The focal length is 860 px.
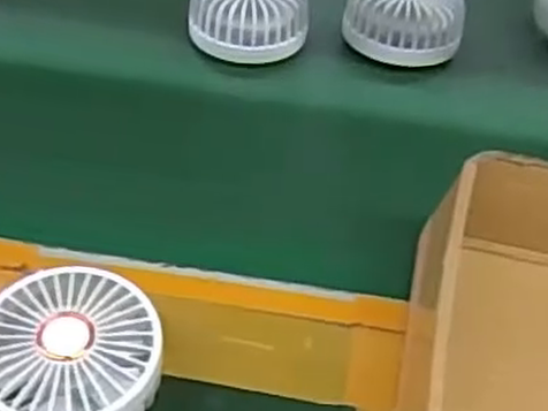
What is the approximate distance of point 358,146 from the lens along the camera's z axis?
0.603m

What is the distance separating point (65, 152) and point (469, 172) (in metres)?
0.267

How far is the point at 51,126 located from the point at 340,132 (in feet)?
0.651

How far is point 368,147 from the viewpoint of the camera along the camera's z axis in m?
0.605

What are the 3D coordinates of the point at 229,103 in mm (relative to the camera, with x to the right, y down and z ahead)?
(-30, -70, 588)

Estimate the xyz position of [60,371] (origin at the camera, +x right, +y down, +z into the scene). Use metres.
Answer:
(-0.099, 0.077, 0.394)

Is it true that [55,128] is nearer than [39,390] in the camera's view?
No

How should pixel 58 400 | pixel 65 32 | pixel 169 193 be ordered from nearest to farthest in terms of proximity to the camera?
pixel 58 400 < pixel 169 193 < pixel 65 32

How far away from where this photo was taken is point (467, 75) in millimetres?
658

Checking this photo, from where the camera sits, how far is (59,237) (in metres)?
0.554

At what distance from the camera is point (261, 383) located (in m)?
0.438

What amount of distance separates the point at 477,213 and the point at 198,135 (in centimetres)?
20.3

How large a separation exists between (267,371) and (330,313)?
50 mm

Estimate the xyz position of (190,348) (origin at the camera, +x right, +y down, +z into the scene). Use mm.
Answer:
(-43, 73, 440)

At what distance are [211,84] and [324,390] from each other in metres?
0.246

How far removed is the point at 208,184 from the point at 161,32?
0.136 metres

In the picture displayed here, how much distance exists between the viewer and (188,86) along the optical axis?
594 millimetres

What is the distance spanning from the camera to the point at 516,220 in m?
0.470

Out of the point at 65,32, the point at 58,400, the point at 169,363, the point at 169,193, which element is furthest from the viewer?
the point at 65,32

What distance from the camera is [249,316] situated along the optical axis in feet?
1.502

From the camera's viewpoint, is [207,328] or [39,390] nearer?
[39,390]

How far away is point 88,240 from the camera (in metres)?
0.559

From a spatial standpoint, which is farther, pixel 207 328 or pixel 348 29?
pixel 348 29
